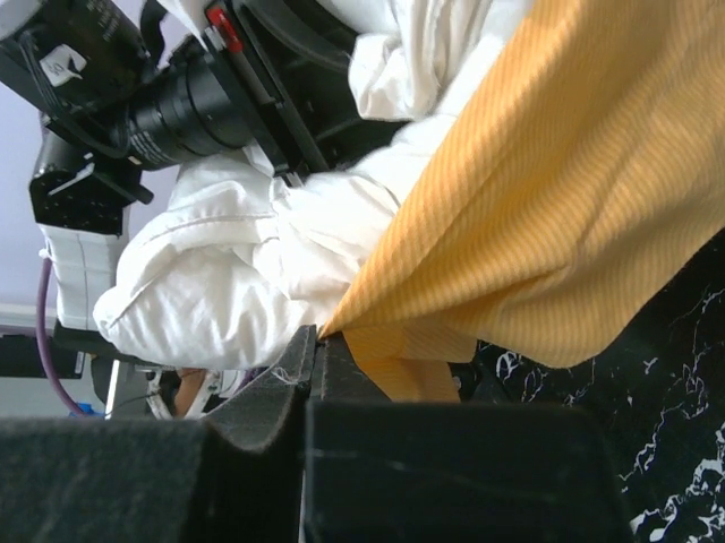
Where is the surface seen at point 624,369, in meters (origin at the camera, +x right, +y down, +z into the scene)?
(0.222, 0.083, 0.422)

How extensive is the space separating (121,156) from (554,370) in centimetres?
42.6

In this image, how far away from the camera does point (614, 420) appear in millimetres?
423

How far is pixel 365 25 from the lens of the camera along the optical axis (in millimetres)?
243

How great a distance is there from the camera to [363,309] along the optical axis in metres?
0.136

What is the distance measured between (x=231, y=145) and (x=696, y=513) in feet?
1.321

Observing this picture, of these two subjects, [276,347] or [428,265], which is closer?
[428,265]

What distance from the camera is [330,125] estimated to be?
0.850ft

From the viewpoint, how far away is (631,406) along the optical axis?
0.411 metres

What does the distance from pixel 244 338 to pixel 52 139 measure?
174mm

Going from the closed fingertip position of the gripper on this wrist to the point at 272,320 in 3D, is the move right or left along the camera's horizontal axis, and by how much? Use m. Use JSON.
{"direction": "left", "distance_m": 0.036}

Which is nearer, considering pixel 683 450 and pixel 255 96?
pixel 255 96

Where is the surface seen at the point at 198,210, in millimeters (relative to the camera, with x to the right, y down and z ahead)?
(-93, -34, 275)

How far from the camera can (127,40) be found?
0.250 meters

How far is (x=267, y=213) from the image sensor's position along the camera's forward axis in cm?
27.5

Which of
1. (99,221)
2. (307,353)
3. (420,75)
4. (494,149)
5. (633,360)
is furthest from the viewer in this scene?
(633,360)

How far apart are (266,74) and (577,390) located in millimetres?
394

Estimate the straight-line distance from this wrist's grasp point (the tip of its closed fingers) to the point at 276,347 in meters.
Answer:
0.133

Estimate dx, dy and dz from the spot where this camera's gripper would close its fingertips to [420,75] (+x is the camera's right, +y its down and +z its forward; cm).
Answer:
(4.1, -11.0, 8.1)

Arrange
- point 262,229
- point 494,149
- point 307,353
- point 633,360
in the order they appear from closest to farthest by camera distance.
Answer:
point 307,353, point 494,149, point 262,229, point 633,360

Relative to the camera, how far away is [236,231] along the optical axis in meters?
0.274

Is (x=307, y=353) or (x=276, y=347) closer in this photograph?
(x=307, y=353)

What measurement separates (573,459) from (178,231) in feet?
0.874

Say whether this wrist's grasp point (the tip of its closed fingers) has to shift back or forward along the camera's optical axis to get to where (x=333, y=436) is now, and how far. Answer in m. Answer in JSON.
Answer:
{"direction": "back", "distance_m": 0.115}

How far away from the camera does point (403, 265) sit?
134 millimetres

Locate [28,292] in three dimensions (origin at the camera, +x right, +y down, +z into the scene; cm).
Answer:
(-56.6, 3.5, 80.4)
